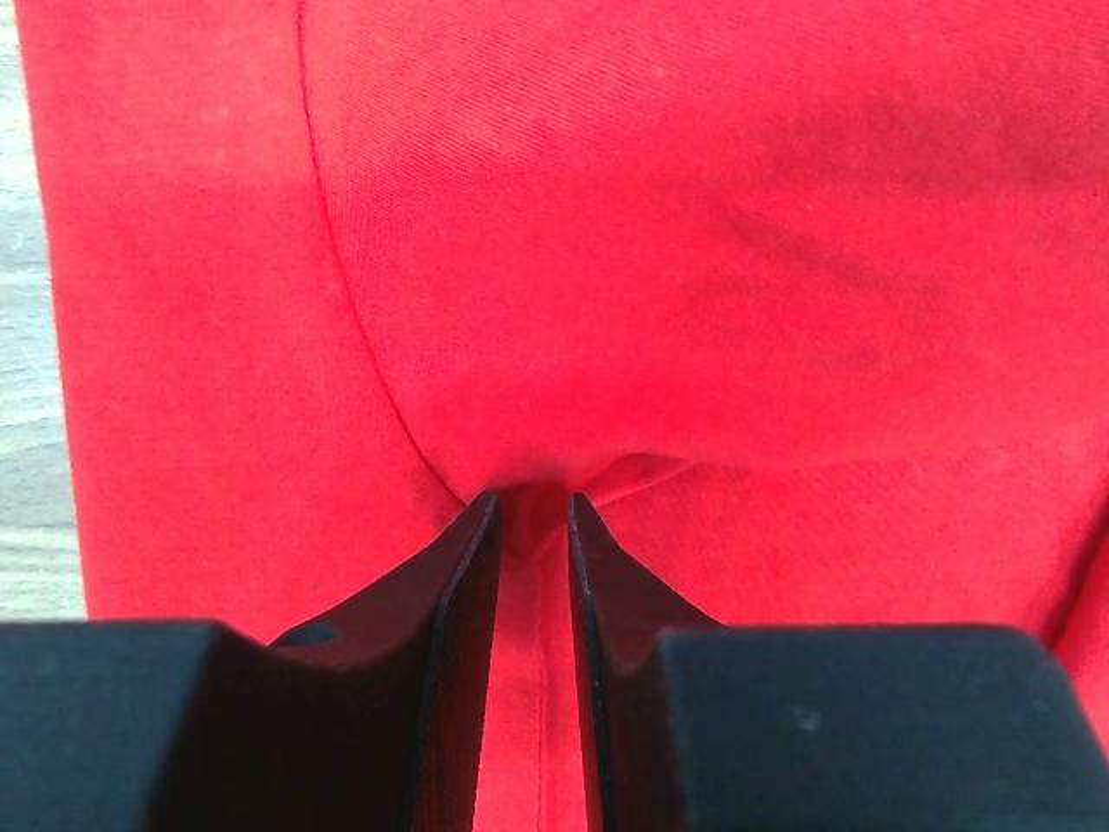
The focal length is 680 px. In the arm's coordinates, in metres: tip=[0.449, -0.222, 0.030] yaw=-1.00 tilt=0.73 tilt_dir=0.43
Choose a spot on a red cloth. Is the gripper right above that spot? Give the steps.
Red cloth: at (740, 269)
Going straight down, the gripper lands at: (529, 506)
Gap right in the image ≈ 0.045 m
Gap up in the image ≈ 0.052 m
Image right, in the arm's axes = (cos(yaw), sin(yaw)) = (cos(-1.00), sin(-1.00)) = (0.540, -0.841)
Image up, in the arm's axes = (-sin(yaw), cos(yaw)) = (0.841, 0.540)
Move = gap right × image right + gap up × image up = 0.045 × (0.540, -0.841) + 0.052 × (0.841, 0.540) = (0.068, -0.010) m
New position = tip + move = (0.449, -0.222) + (0.068, -0.010) = (0.517, -0.232) m
Length of the move = √(0.068² + (-0.010)²) = 0.069 m
Lined up (within 0.02 m)? 0.069 ≥ 0.02, so no
